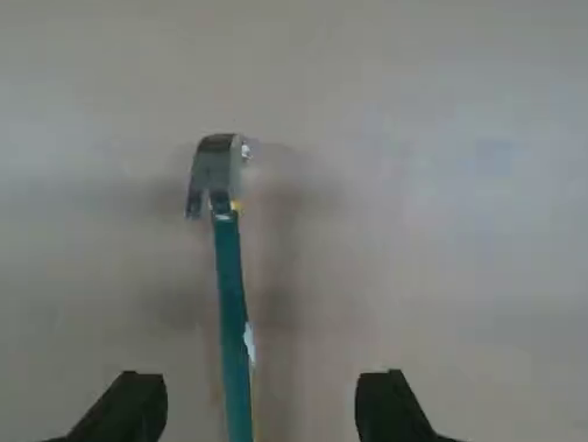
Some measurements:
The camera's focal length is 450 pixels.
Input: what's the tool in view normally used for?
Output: It's normally used for driving in nails and prying them out.
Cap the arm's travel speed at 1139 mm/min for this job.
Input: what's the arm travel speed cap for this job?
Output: The travel speed cap is 1139 mm/min.
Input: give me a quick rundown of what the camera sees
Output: A claw hammer with a metal head and a teal handle is left of center, with its handle running off the bottom edge. Two dark gripper fingers show at the bottom, and the rest is a plain pale surface with soft shadows.
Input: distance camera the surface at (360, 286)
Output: 33.0 cm
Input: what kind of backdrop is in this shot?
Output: Plain pale greyish surface
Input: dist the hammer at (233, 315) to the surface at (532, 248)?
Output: 21.8 cm
